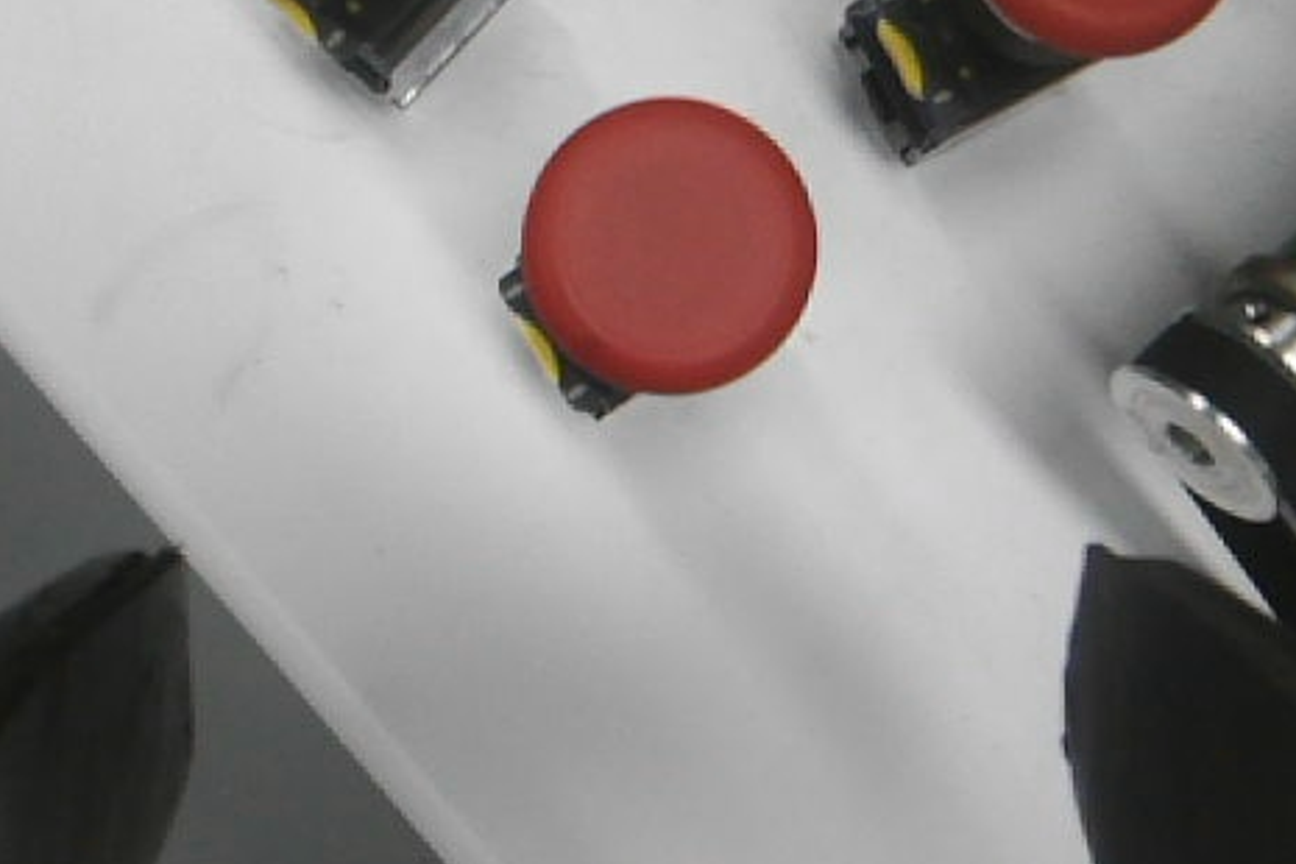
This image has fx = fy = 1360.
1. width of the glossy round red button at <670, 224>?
Roughly 3.8 centimeters.
